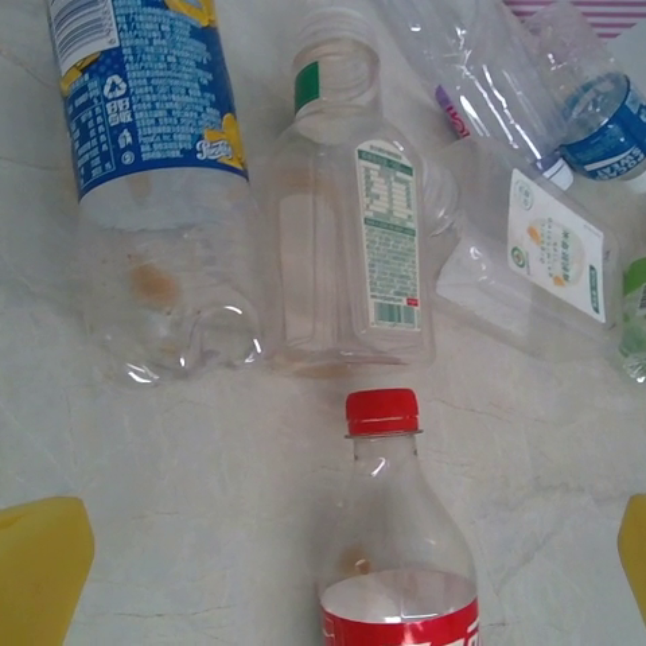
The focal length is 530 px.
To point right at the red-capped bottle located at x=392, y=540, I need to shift sixteen millimetres to the right and ninety-one millimetres down.
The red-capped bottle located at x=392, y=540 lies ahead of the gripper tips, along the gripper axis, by seventy-eight millimetres.
